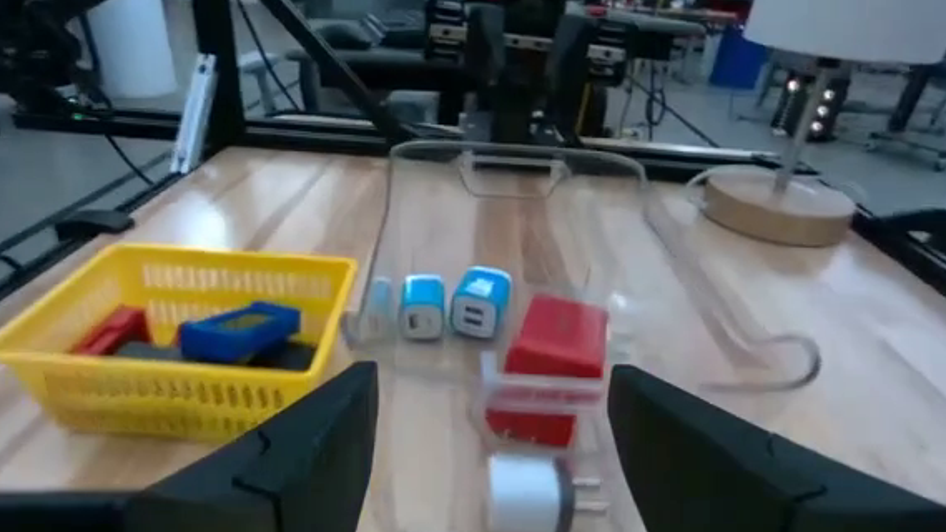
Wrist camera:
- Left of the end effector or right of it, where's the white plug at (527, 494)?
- Right.
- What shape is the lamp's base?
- The lamp's base is a round disc.
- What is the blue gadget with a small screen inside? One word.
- Basket
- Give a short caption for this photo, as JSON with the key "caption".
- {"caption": "A gripper over a wooden tabletop with small chargers and a red object"}
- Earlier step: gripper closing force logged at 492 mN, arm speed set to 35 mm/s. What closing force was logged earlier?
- The logged closing force was 492 mN.
